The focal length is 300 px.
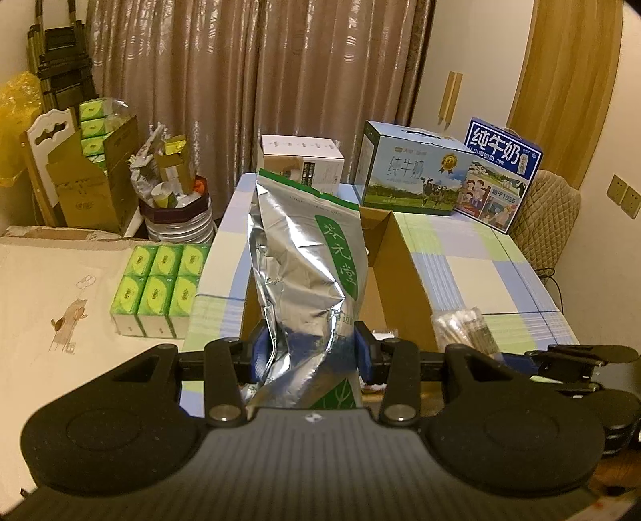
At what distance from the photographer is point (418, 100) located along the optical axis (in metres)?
1.35

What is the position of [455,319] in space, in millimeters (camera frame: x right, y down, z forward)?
(107, 49, 202)

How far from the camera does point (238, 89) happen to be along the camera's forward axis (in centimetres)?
133.1

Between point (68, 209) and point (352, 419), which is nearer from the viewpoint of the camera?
point (352, 419)

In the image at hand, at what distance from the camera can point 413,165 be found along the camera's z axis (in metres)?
0.67

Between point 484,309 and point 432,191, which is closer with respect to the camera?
point 484,309

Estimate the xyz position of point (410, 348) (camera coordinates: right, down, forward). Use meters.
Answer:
(0.033, 0.032, 0.093)

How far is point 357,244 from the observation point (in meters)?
0.16

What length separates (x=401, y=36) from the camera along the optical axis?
3.757 ft

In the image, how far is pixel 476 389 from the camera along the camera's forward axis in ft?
0.20

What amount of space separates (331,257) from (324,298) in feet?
0.07

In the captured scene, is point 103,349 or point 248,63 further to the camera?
point 248,63

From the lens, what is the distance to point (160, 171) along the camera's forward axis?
3.270ft

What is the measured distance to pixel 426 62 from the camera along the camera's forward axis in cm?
121.5

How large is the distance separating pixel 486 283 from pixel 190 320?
0.59 metres

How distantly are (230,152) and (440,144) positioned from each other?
1.25 metres

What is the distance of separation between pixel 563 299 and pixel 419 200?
851mm

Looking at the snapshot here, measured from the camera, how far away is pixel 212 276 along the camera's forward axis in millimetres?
495

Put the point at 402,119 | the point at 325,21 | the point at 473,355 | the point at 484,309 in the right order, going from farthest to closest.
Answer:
1. the point at 402,119
2. the point at 325,21
3. the point at 484,309
4. the point at 473,355

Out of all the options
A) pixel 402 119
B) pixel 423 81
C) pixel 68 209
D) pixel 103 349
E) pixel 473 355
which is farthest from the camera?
pixel 402 119

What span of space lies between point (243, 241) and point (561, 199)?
108.2 centimetres

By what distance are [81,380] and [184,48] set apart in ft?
5.06

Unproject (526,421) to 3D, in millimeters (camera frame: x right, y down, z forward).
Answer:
(48, 38, 46)
